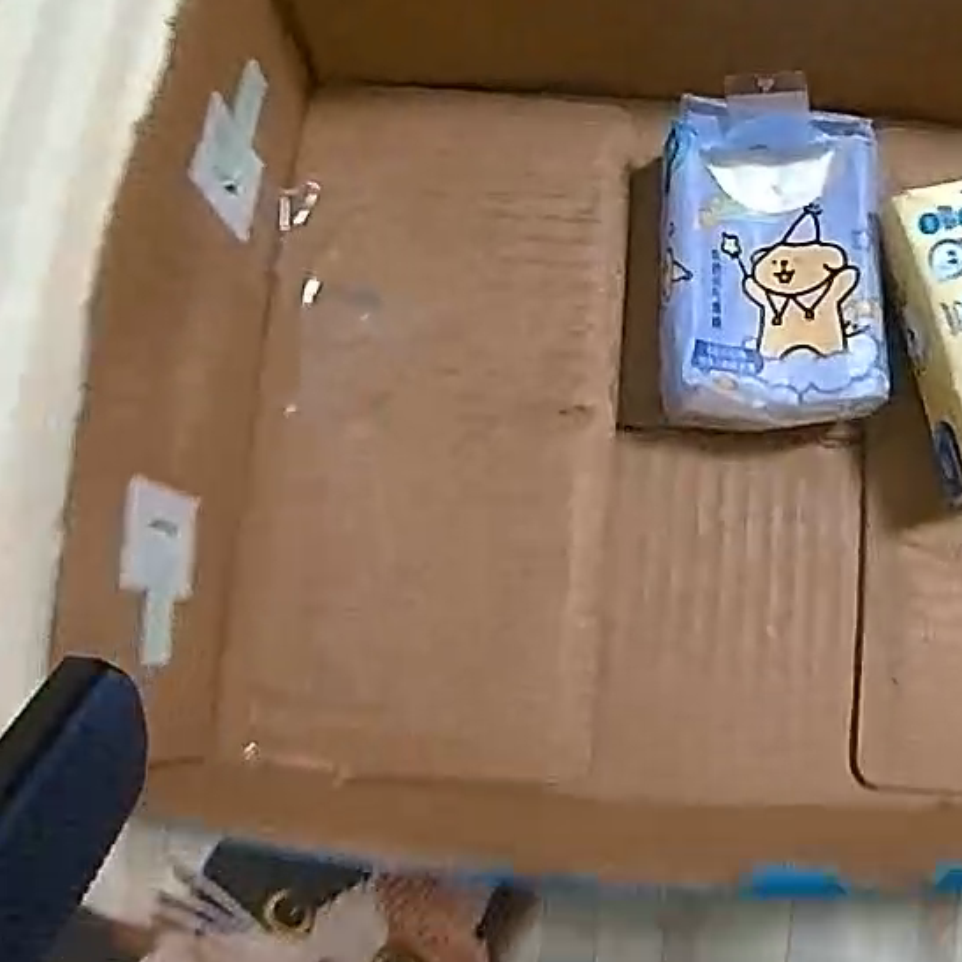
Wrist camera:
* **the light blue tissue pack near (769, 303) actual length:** 10.5 cm
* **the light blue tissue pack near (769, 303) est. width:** 6.8 cm
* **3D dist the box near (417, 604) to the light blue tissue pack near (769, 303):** 14.2 cm
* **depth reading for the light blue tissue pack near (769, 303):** 32.6 cm
